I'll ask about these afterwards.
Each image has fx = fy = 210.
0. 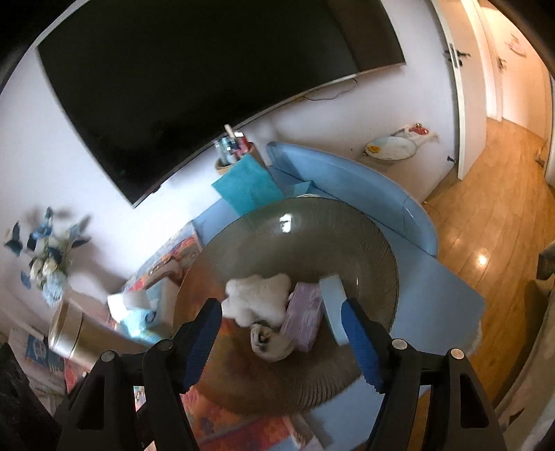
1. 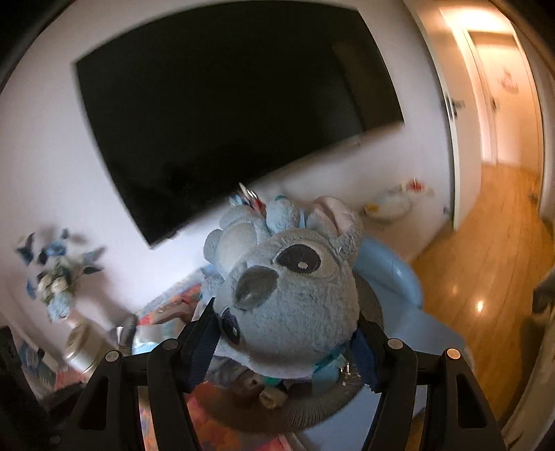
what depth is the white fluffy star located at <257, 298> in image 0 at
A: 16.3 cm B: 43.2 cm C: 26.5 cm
C

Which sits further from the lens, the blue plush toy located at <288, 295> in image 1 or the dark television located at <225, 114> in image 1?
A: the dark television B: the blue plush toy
A

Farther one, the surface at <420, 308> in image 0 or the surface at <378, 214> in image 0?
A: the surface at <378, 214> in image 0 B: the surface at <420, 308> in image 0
A

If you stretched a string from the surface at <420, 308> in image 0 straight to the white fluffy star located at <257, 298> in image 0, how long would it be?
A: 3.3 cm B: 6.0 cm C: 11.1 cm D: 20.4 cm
D

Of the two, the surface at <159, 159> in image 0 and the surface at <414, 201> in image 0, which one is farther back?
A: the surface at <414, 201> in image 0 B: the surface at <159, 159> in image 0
B

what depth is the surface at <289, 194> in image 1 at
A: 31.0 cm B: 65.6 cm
B

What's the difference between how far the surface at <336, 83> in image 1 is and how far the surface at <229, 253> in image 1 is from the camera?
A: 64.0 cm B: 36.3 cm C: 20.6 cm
B

